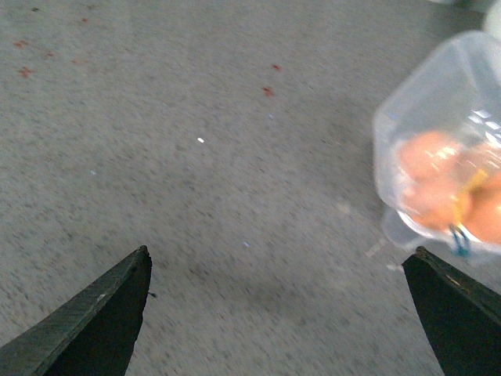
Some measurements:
[INFO] the smooth orange-brown egg located at (482, 222) approach depth from fingertips: 106 mm.
[INFO] the smooth orange-brown egg located at (482, 222) left or right of hand: Right.
